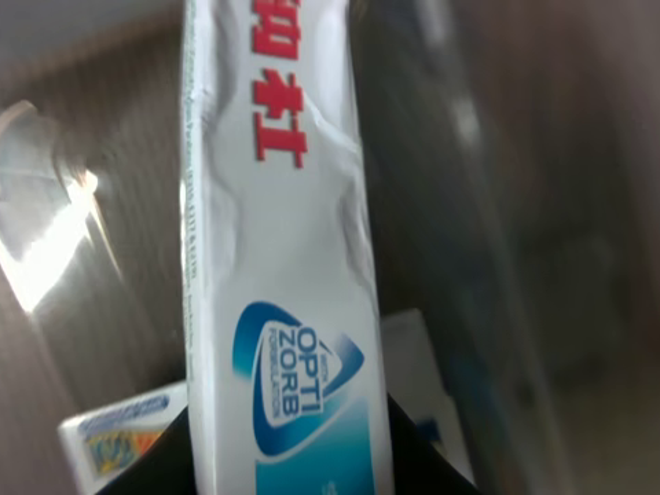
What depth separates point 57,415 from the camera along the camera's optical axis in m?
0.138

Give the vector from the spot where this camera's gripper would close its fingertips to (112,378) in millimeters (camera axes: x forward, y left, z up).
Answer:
(45, 62, -8)

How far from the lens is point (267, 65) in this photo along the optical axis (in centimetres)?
6.8

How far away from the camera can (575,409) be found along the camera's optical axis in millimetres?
168

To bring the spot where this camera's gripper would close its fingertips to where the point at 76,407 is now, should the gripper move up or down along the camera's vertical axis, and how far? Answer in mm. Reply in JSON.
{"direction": "down", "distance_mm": 18}

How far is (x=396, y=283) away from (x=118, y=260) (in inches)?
3.52

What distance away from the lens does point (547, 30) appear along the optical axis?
146 mm

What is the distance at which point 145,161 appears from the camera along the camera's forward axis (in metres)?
0.131

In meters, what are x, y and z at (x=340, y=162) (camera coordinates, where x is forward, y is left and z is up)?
(0.070, -0.001, 0.013)

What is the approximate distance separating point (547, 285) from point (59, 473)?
177mm

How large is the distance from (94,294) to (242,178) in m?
0.098

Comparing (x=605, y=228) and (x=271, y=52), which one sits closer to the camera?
(x=271, y=52)

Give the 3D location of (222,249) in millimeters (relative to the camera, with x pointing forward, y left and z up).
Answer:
(60, 15, 0)

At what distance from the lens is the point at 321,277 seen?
65mm

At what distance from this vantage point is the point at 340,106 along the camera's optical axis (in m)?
0.072

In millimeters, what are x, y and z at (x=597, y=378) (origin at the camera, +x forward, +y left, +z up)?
(167, -95, -47)

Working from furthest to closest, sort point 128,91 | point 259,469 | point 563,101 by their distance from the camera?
1. point 563,101
2. point 128,91
3. point 259,469

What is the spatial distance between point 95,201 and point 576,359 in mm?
171

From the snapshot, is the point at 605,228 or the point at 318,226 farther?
the point at 605,228

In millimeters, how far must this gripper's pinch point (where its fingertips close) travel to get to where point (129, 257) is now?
74

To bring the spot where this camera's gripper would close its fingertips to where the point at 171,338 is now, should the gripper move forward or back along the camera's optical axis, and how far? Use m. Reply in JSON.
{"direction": "forward", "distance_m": 0.046}

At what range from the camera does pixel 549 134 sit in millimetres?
151

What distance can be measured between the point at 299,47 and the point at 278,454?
0.196 feet

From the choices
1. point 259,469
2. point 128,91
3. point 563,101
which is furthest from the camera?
point 563,101

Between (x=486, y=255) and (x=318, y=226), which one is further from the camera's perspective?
(x=486, y=255)

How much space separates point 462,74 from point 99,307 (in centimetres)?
13.6

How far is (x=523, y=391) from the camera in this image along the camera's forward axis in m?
0.163
